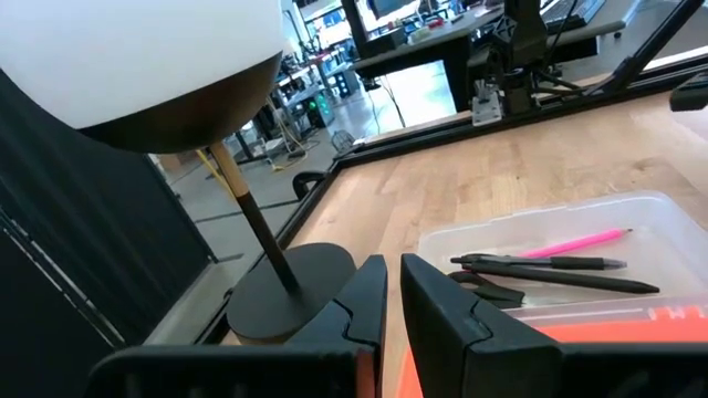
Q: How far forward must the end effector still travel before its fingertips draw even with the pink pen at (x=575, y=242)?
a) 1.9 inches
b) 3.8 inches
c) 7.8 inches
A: c)
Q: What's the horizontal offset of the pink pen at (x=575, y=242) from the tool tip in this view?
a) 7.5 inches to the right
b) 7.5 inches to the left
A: a)
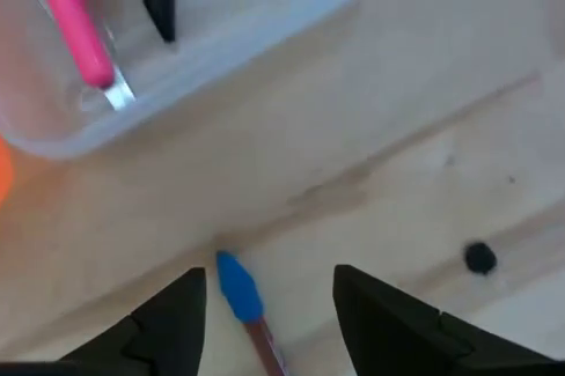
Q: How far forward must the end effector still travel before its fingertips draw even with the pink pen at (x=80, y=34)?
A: 0.3 inches
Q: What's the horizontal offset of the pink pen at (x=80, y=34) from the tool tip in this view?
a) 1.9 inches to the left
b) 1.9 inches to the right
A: a)
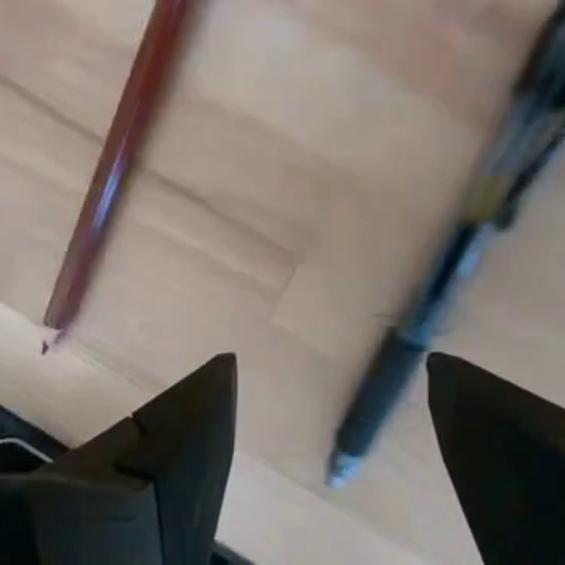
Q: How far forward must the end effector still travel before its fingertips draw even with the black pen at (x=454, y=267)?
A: 0.6 inches
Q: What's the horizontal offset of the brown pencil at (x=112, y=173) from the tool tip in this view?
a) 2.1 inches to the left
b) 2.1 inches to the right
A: a)
